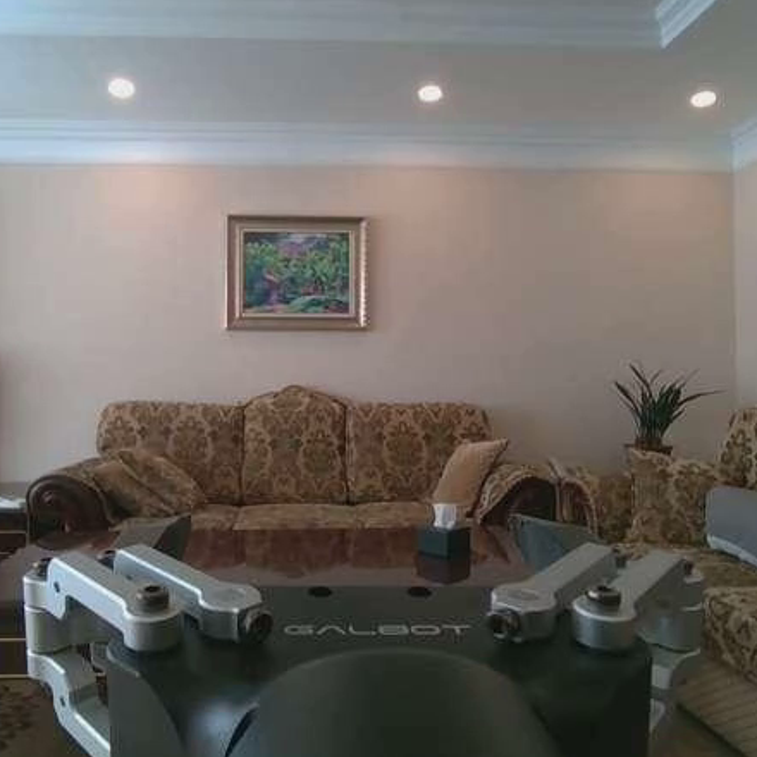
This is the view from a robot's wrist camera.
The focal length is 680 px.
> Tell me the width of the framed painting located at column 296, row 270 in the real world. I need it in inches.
31.4 inches.
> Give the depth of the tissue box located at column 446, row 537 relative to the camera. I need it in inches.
81.3 inches.
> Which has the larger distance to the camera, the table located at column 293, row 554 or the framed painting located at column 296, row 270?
The framed painting.
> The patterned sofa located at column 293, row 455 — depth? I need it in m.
3.526 metres.
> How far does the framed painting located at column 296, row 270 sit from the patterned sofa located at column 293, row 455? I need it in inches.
42.2 inches.
